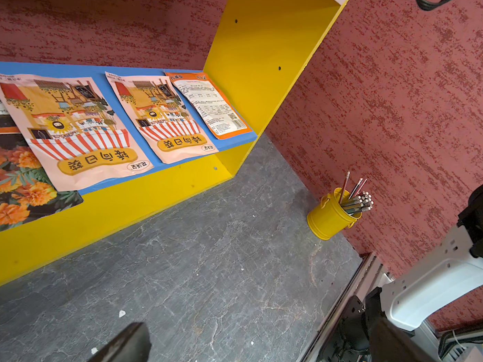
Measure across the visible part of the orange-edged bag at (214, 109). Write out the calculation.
Real size ~ 16.9 cm
Opposite edges: (185, 72), (235, 135)
Size in pixels = sqrt((235 - 185)**2 + (135 - 72)**2) = 80 px
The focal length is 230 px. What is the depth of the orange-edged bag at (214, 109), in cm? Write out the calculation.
Distance from the camera = focal length * real size / size in pixels = 230 * 16.9 / 80 = 48.6 cm
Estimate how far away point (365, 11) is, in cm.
59.9
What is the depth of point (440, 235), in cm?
63.1
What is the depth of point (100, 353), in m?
0.075
